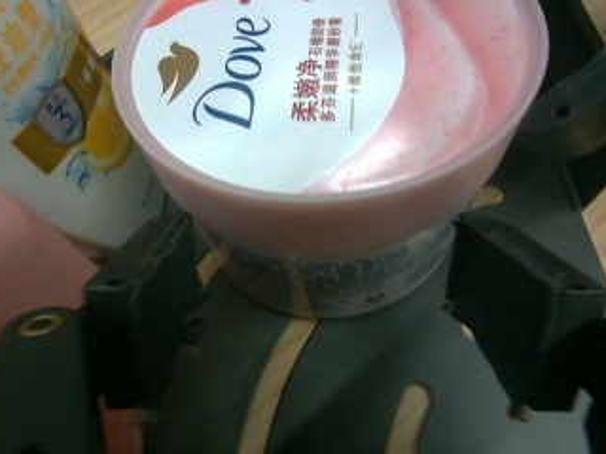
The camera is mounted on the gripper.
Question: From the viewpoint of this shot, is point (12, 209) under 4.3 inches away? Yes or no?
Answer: yes

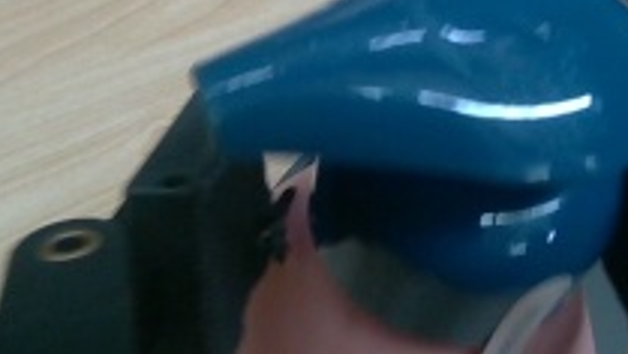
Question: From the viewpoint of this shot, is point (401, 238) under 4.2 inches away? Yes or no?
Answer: yes

